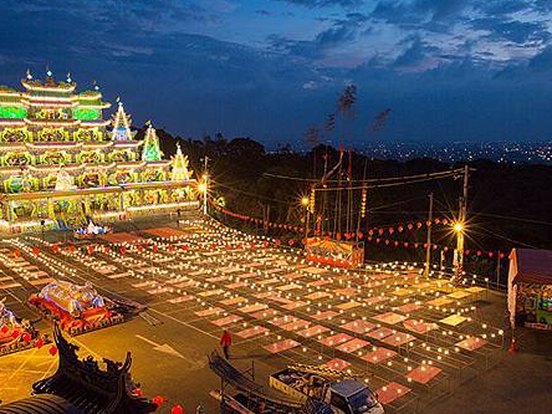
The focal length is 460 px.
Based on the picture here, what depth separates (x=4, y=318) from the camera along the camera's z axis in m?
14.5

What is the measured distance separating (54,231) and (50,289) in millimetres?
18750

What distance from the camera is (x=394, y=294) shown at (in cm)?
2028

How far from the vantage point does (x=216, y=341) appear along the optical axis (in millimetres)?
15221

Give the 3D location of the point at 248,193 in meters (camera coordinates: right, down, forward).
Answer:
(-2.63, -1.27, 43.68)

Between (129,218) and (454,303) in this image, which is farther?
(129,218)

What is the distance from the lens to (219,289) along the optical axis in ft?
68.7

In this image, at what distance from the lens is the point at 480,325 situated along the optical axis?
16.7 metres

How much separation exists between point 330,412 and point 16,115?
3830 centimetres

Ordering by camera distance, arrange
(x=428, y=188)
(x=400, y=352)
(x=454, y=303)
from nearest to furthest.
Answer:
(x=400, y=352) → (x=454, y=303) → (x=428, y=188)

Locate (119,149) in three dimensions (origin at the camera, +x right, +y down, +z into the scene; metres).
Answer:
(-14.48, -5.29, 43.04)

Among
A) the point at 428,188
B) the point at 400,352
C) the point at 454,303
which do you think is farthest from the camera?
the point at 428,188

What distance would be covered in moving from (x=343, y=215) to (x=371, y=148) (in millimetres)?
9178

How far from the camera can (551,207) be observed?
38.7 m

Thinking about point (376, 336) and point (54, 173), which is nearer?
point (376, 336)

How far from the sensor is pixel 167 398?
11.6 meters

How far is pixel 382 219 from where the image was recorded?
1519 inches

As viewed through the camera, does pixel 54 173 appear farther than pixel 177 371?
Yes

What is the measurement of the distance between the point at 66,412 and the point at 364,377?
317 inches

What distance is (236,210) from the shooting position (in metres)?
42.2

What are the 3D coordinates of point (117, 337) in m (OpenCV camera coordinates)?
(-5.36, 4.42, 15.49)

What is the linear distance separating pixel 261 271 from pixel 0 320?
1248 centimetres

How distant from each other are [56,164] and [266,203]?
17490 mm
